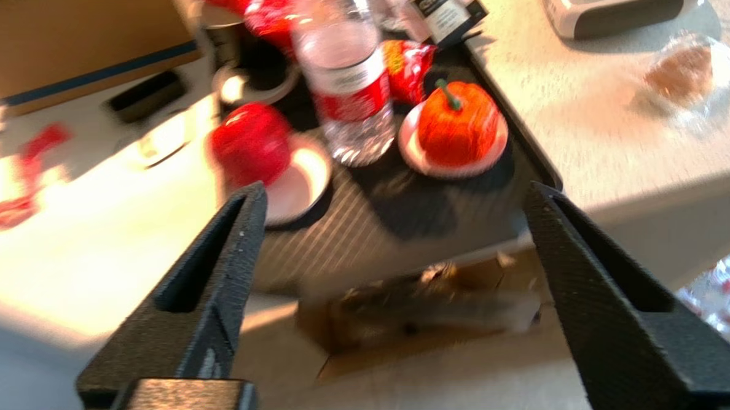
spatial distance the orange fruit at (458, 125) to the point at (392, 67) (inches):
4.6
range the point at (469, 16) to the point at (57, 290) (inches):
20.8
est. distance the point at (332, 142) to the point at (13, 194) (inches):
15.6
